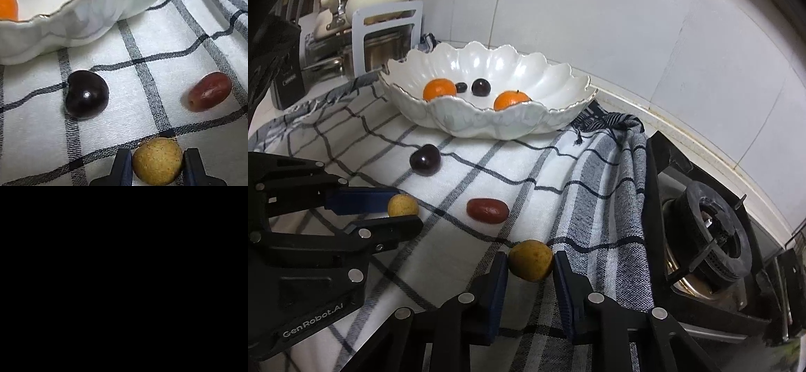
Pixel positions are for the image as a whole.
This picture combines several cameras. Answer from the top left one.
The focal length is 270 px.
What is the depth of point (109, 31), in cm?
21.2
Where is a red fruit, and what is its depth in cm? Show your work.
Position in the image: (209, 91)
Endpoints: (188, 109), (228, 77)
Size in the image = √((228 − 188)² + (109 − 77)²) = 51 px
Real size ≈ 3.3 cm
Distance from the camera = focal length × real size ÷ size in the image = 270 × 3.3 ÷ 51 = 17.5 cm
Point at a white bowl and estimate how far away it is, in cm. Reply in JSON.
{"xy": [38, 35], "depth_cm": 13.7}
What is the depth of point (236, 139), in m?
0.151
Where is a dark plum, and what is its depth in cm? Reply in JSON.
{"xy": [87, 94], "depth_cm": 14.7}
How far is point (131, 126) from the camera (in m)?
0.156
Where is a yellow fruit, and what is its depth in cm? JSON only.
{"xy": [158, 162], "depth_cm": 11.0}
